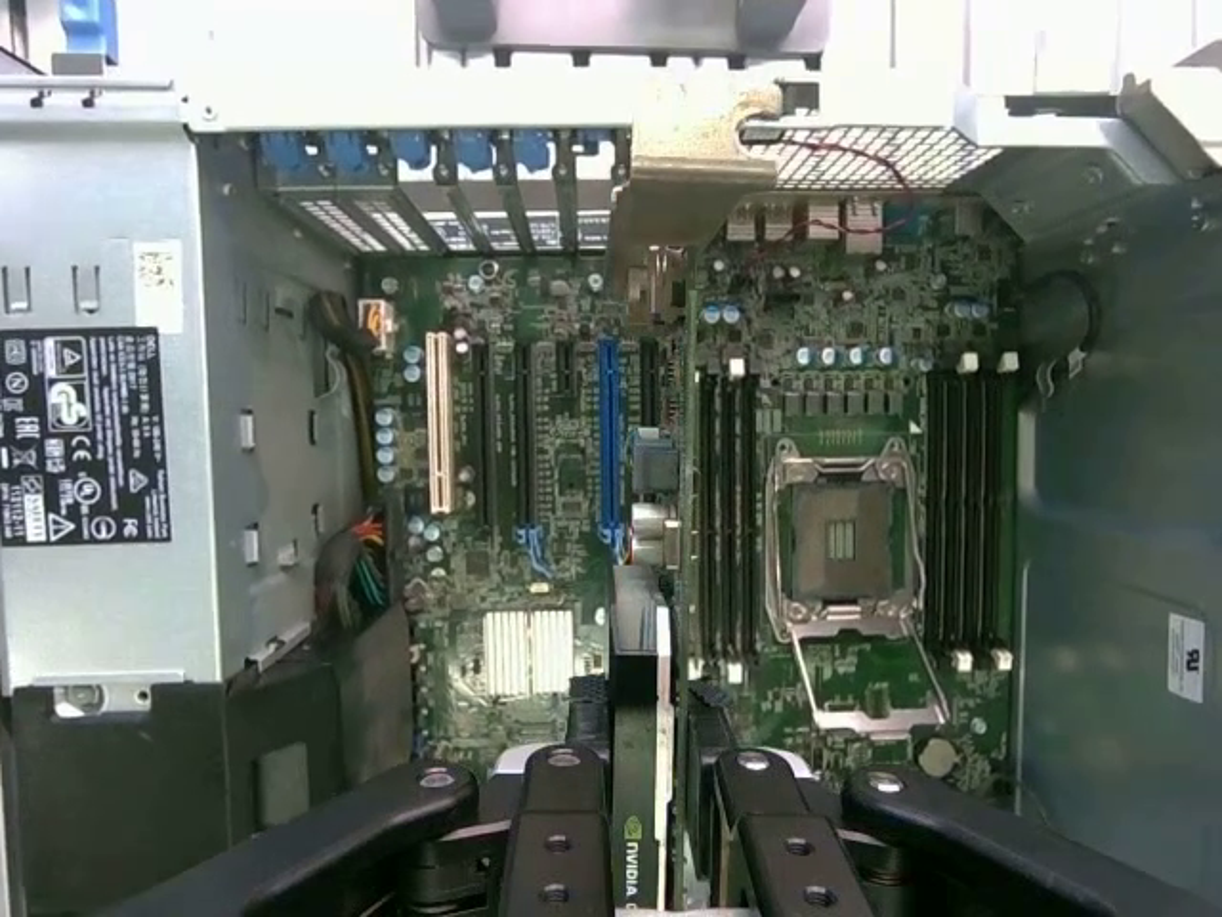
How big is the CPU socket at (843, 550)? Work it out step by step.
True span ~ 8.5 cm
Opposite edges: (840, 457), (846, 627)
Apparent span = sqrt((846 - 840)**2 + (627 - 457)**2) = 170 px
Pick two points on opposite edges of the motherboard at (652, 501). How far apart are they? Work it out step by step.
True span ~ 30.6 cm
Opposite edges: (401, 506), (1012, 496)
Apparent span = sqrt((1012 - 401)**2 + (506 - 496)**2) = 611 px
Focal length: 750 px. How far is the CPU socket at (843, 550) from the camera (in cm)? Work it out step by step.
Distance = focal length * true span / apparent span = 750 * 8.5 / 170 = 37.5 cm
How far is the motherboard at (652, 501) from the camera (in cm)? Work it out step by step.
Distance = focal length * true span / apparent span = 750 * 30.6 / 611 = 37.6 cm
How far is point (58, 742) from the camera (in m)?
0.23
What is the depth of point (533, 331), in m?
0.37
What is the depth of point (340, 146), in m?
0.24
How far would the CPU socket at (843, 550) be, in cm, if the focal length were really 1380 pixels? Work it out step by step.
Distance = focal length * true span / apparent span = 1380 * 8.5 / 170 = 69.0 cm
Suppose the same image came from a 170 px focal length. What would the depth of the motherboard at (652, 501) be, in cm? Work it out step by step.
Distance = focal length * true span / apparent span = 170 * 30.6 / 611 = 8.5 cm
